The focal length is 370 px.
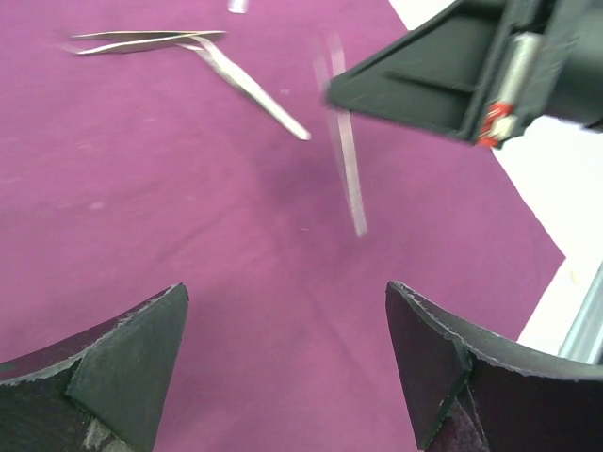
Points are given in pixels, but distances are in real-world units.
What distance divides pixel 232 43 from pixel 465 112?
0.681ft

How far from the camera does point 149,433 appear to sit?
0.110m

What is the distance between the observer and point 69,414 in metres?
0.072

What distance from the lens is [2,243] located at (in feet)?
0.614

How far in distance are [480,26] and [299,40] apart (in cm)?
20.4

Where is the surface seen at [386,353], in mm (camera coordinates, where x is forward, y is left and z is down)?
(275, -59, 93)

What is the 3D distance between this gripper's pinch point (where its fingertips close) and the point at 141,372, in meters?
0.061

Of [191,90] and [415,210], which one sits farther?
[415,210]

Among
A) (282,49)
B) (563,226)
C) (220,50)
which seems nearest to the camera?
(220,50)

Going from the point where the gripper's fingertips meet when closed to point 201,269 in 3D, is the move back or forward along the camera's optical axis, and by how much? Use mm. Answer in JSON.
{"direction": "forward", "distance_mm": 82}

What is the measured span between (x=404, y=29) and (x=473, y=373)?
446 millimetres

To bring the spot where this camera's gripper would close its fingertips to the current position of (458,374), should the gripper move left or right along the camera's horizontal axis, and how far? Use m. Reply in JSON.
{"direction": "right", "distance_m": 0.043}

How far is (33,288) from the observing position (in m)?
0.187

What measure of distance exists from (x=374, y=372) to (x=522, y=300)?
0.201 meters

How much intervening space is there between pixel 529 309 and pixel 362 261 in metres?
0.205

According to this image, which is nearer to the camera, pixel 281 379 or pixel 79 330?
pixel 79 330

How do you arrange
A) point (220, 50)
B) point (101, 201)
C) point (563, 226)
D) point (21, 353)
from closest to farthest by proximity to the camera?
point (21, 353)
point (101, 201)
point (220, 50)
point (563, 226)

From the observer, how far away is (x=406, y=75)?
18.8cm

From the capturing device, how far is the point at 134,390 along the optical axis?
0.101 meters

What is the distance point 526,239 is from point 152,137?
0.389 m

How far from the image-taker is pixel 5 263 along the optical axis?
0.608ft

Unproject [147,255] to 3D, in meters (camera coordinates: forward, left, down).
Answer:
(0.218, 0.096, 0.016)

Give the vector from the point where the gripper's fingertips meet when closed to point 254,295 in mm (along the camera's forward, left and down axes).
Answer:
(93, 27, 19)

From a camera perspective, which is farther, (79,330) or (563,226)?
(563,226)

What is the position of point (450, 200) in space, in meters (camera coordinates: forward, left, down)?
(0.366, -0.143, -0.029)

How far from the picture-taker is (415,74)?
0.187 m

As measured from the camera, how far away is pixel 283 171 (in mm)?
283
